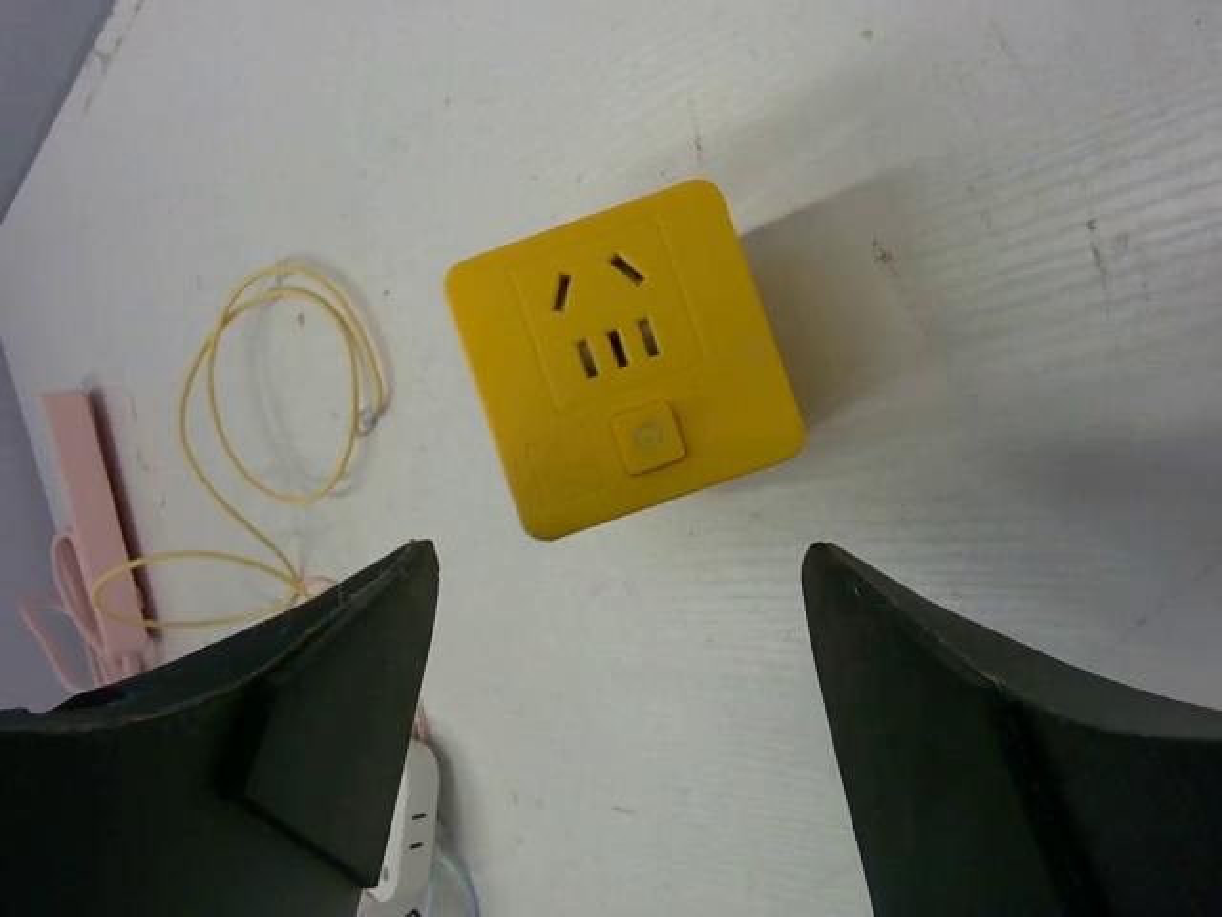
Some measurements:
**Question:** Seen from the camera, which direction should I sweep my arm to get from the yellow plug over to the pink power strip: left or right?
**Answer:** left

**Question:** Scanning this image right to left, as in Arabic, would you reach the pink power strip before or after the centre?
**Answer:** after

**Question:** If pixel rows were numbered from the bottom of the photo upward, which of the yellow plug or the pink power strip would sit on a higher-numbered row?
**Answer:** the yellow plug

